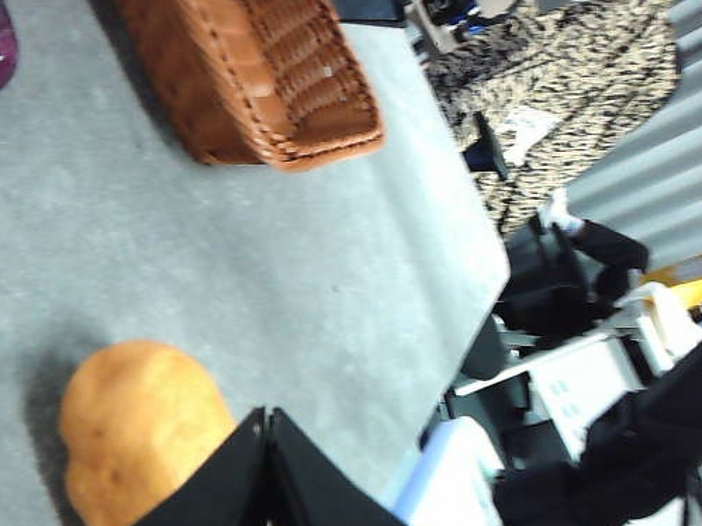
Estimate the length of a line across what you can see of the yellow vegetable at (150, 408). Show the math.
Actual span ≈ 5.9 cm
Opposite edges: (66, 475), (203, 368)
Span in pixels = sqrt((203 - 66)^2 + (475 - 368)^2) = 174 px
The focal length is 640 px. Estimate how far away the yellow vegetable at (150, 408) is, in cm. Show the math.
Depth = focal length * actual span / span in pixels = 640 * 5.9 / 174 = 21.7 cm
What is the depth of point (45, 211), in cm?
27.1
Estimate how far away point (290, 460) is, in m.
0.10
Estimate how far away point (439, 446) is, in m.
0.51
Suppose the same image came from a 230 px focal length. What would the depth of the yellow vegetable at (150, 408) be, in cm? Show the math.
Depth = focal length * actual span / span in pixels = 230 * 5.9 / 174 = 7.8 cm
